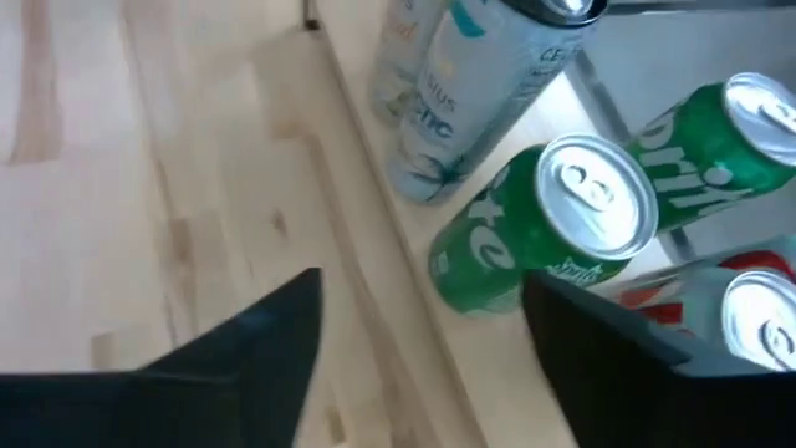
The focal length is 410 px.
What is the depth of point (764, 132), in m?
0.193
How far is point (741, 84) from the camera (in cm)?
20.6
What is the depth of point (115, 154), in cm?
29.0
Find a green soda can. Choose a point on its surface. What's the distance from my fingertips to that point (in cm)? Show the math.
Where the fingertips would meet: at (435, 289), depth ≈ 10.9 cm
Green soda can: at (714, 151), depth ≈ 20.2 cm
Ahead = object depth − fingertip depth = 20.2 − 10.9 = 9.3 cm
Right of the fingertips ≈ 15.0 cm
Down from the fingertips ≈ -5.4 cm
Straight-line distance = √(ahead² + right² + down²) = √(9.3² + 15.0² + (-5.4)²) = 18.5 cm
